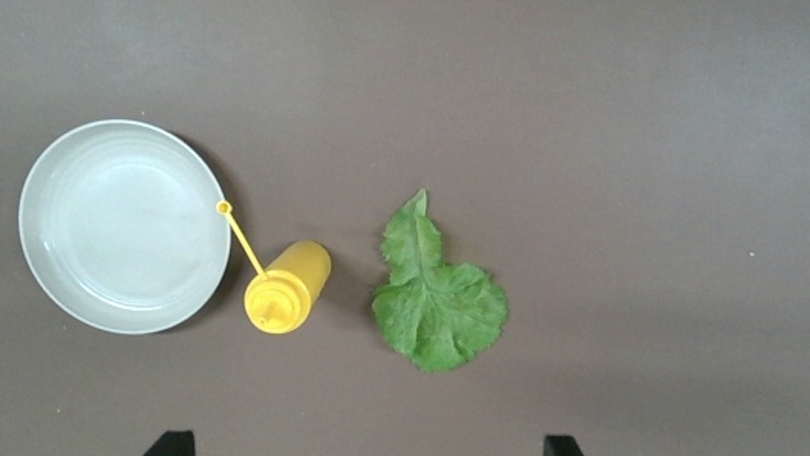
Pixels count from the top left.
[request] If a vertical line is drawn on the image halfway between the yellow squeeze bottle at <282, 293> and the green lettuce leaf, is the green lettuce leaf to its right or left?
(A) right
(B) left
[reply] A
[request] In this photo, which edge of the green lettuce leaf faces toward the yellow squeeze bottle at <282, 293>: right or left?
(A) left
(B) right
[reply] A
